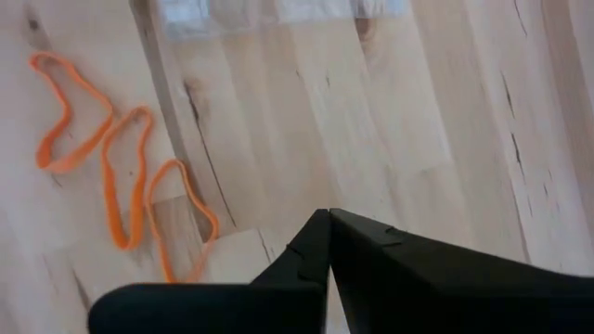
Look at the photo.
Could you estimate how far the spot at [168, 32] is from the camera, in mm? Number only.
174
I'd like the distance from the camera to the spot at [381, 124]. Answer in mm. Number only.
201
how far away is the spot at [168, 32] from the spot at [279, 36]
Answer in mm. Number only.
66
